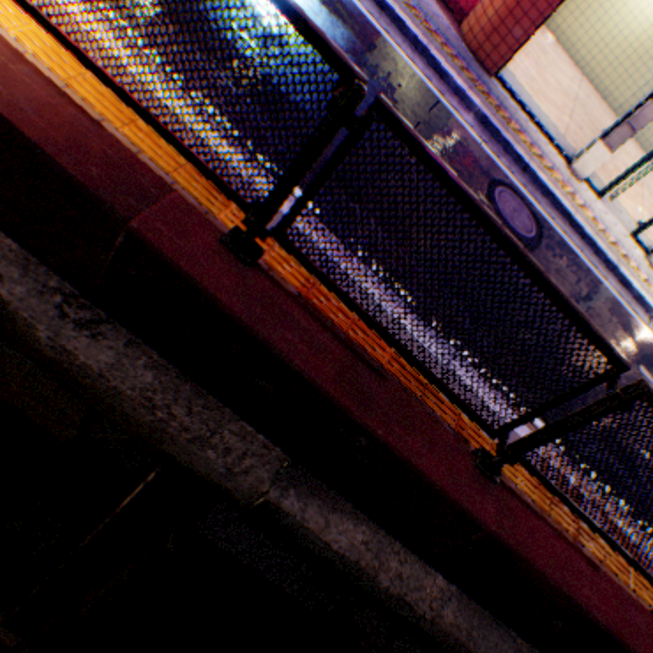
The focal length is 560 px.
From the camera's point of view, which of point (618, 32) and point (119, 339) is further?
point (618, 32)

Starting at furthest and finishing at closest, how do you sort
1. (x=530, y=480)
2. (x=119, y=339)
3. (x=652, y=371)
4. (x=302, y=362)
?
(x=652, y=371)
(x=530, y=480)
(x=119, y=339)
(x=302, y=362)

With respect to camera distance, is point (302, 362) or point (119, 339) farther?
point (119, 339)

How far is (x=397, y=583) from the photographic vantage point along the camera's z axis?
396cm

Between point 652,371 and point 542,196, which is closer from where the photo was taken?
point 652,371

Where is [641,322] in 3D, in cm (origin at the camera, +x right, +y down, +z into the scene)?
(653, -8, 1098)

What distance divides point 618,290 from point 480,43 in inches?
222

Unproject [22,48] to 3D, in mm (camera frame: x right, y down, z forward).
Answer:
(-2306, -2102, 5145)

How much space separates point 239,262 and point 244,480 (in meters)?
1.43

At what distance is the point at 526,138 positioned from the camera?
11.5m

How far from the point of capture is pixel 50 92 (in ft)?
11.9

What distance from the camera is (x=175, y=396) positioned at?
3868 mm

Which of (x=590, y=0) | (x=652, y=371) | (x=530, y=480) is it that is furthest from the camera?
(x=590, y=0)

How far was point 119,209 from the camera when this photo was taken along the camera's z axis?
3.44m

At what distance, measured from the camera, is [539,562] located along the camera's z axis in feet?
12.4

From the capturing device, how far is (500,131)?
10.8 meters

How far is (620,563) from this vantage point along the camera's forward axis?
5983mm

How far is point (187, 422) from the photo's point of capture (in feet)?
12.5

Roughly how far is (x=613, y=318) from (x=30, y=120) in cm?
975

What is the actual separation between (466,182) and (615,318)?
13.0ft

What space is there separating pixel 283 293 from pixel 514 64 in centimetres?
1235

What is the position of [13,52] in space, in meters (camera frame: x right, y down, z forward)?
(-1.68, -1.47, 3.64)

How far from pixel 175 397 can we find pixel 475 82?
386 inches
